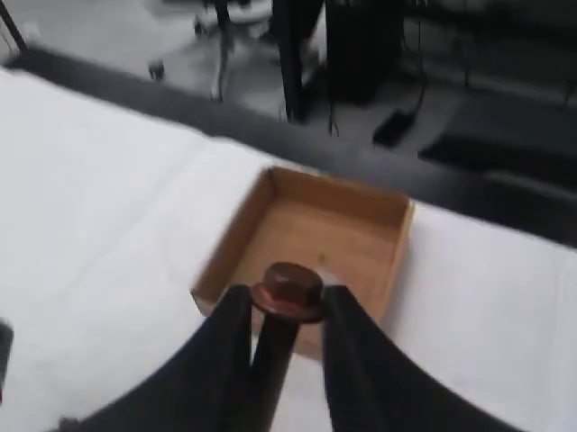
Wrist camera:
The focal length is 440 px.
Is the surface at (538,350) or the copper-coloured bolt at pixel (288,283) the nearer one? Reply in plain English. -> Checking the surface at (538,350) against the copper-coloured bolt at pixel (288,283), the one with less depth is the copper-coloured bolt at pixel (288,283).
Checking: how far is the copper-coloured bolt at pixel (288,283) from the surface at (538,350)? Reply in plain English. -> The copper-coloured bolt at pixel (288,283) and the surface at (538,350) sit about 0.335 metres from each other.
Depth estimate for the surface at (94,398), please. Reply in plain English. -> Measured from the camera, the surface at (94,398) is 0.362 metres away.
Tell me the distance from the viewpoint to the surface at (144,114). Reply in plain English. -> From where the picture was taken, the surface at (144,114) is about 0.601 metres away.
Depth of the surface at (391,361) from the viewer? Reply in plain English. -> Seen from the camera, the surface at (391,361) lies at a depth of 0.081 metres.
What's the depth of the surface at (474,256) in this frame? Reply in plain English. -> From where the picture was taken, the surface at (474,256) is about 0.422 metres away.
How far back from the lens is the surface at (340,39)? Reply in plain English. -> The range from the camera to the surface at (340,39) is 1.628 metres.
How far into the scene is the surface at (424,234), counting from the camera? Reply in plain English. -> The range from the camera to the surface at (424,234) is 0.443 metres.
